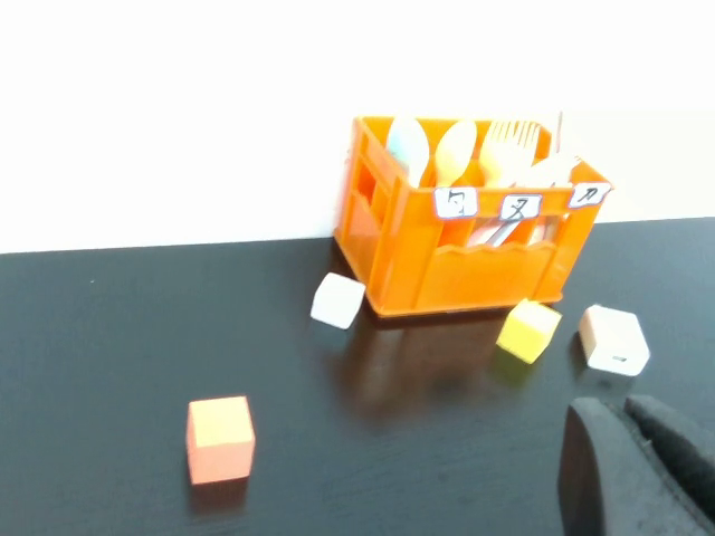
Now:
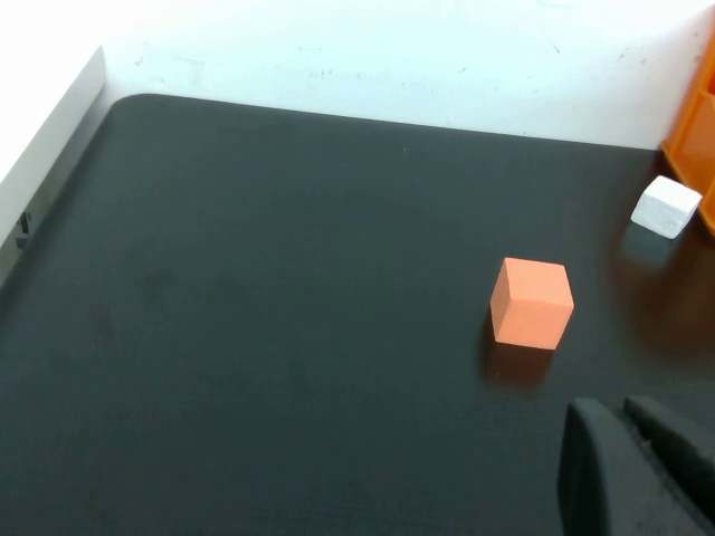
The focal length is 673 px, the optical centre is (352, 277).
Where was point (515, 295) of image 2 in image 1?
[201, 442]
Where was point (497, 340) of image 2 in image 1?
[194, 482]
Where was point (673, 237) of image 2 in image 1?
[347, 327]
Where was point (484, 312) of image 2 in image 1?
[182, 453]
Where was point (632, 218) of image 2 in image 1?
[312, 315]
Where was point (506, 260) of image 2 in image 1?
[192, 405]
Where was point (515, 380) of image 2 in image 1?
[214, 521]
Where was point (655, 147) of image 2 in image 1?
[329, 235]
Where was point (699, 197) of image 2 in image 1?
[364, 287]
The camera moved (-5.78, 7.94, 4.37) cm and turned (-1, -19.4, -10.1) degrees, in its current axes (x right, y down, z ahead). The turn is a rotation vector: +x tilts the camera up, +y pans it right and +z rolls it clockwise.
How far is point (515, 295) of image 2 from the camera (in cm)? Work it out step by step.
In image 1: (201, 442)
Lens distortion: small
Corrected for the turn = (201, 442) rotated by (1, 19.4, 10.1) degrees = (406, 417)
Disparity in y = 417 − 295 = 122 px
Pixels from centre = 417 − 277 = 140 px
Depth = (focal length × move down − pixels from centre × move ahead) / disparity = (673 × 7.94 − 140 × 4.37) / 122 = (5343.62 − 611.8) / 122 = 4731.82 / 122 = 38.8 cm
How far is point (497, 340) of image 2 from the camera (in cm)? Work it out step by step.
In image 1: (194, 482)
Lens distortion: small
Corrected for the turn = (194, 482) rotated by (1, 19.4, 10.1) degrees = (393, 453)
Disparity in y = 453 − 340 = 113 px
Pixels from centre = 453 − 277 = 176 px
Depth = (focal length × move down − pixels from centre × move ahead) / disparity = (673 × 7.94 − 176 × 4.37) / 113 = (5343.62 − 769.12) / 113 = 4574.5 / 113 = 40.5 cm
